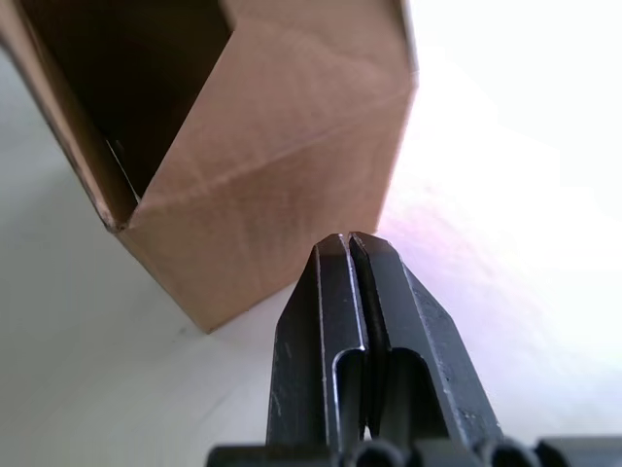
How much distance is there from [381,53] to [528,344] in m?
0.099

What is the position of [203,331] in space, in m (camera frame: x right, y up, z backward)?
(-0.033, -0.030, -0.115)

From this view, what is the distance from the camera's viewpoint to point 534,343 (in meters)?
0.120

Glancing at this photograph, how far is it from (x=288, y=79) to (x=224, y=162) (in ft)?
0.069

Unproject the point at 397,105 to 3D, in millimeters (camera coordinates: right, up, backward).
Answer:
(19, 29, -85)

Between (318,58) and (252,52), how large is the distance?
0.044 feet

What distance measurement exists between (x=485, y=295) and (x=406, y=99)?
7.5 cm

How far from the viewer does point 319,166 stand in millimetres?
86

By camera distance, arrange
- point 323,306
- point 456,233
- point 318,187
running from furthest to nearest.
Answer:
point 456,233
point 318,187
point 323,306

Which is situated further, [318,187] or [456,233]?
[456,233]

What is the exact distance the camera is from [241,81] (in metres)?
0.074

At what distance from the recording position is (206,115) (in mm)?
72

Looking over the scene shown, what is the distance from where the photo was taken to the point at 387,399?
2.47 inches

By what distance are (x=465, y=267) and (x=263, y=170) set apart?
0.087 meters

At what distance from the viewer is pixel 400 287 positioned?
70 millimetres

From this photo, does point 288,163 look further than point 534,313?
No

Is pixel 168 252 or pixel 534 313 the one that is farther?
pixel 534 313

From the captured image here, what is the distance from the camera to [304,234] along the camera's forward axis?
0.343 ft

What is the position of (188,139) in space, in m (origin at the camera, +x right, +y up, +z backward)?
(-0.024, 0.018, -0.072)

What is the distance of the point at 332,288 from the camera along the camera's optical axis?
69 mm

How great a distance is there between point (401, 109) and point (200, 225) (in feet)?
0.170

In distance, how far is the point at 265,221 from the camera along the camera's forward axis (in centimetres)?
9.1

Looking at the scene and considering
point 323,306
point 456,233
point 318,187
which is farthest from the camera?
point 456,233
